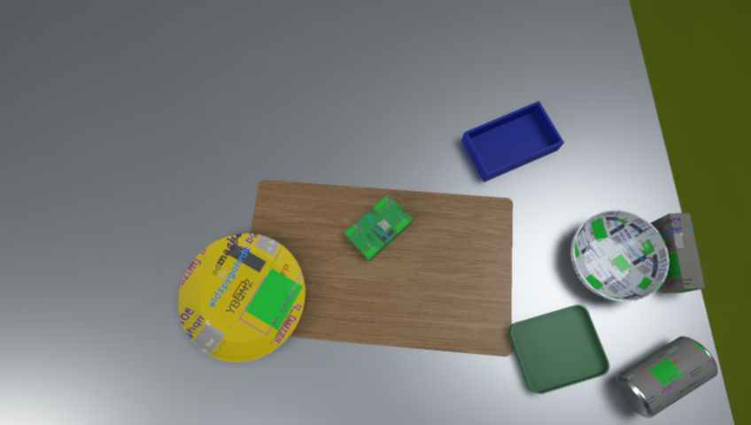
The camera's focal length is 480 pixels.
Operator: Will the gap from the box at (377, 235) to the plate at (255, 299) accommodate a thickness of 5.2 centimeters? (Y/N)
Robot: Y
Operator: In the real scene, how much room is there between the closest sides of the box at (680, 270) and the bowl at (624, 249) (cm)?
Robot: 0.9 centimeters
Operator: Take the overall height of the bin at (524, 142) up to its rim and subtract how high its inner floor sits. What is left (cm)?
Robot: 2.9 centimeters
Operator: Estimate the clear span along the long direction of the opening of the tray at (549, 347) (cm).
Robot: 12.1 centimeters
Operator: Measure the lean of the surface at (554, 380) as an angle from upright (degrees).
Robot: 90°
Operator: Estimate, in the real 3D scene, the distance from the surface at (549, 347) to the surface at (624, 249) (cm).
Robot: 20.6 centimeters
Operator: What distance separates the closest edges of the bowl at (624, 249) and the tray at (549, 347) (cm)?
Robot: 2.6 centimeters
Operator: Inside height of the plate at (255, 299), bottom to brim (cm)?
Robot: 1.1 centimeters
